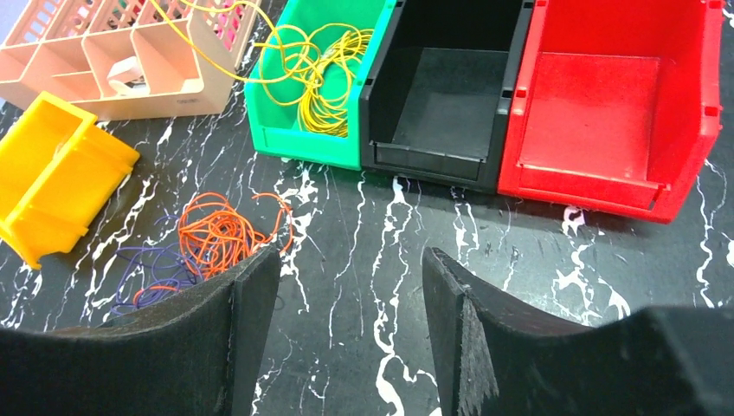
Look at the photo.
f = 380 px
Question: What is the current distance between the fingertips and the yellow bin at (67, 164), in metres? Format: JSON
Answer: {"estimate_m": 0.416}

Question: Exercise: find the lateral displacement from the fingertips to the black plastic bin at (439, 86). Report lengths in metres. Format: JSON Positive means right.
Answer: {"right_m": 0.086}

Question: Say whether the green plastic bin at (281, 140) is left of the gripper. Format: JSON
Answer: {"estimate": true}

